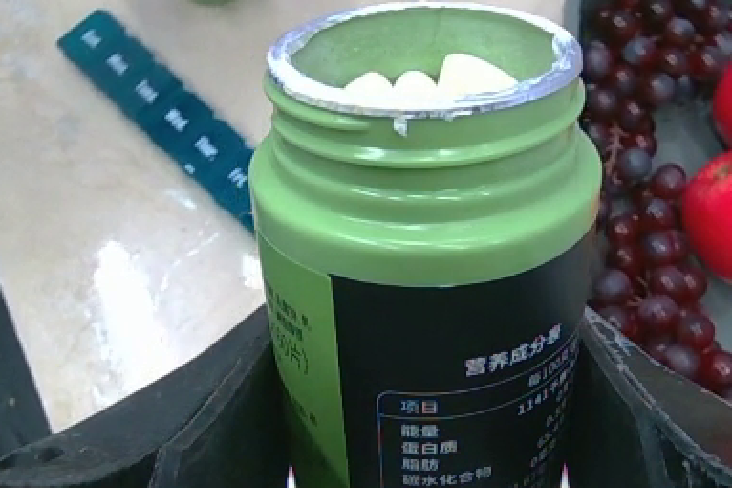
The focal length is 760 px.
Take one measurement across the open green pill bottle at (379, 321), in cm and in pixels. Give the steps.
Actual size ≈ 4.5 cm
Edges: (268, 310), (578, 343)
Size in the image = √((578 − 268)² + (343 − 310)²) = 312 px
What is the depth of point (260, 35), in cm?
51.1
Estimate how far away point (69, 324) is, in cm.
44.3
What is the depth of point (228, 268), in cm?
45.8
